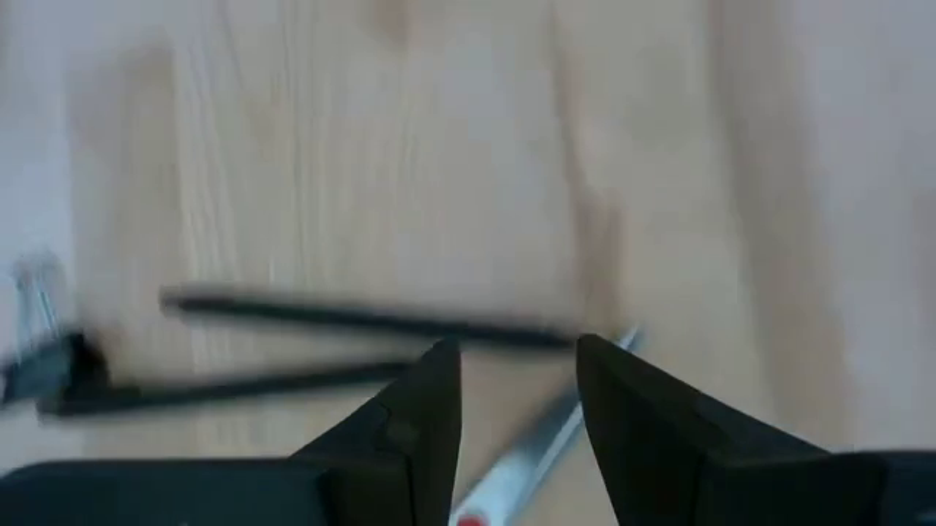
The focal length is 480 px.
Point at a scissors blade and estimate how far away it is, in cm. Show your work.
Location: (544, 436)
Edges: (507, 451), (543, 481)
Size in the image = sqrt((543 - 507)**2 + (481 - 451)**2) = 47 px
Real size ~ 1.4 cm
Depth = focal length * real size / size in the image = 480 * 1.4 / 47 = 14.3 cm
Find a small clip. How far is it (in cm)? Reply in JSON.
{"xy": [35, 290], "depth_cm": 18.0}
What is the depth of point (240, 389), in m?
0.159
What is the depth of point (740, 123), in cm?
14.1
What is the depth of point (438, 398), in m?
0.075
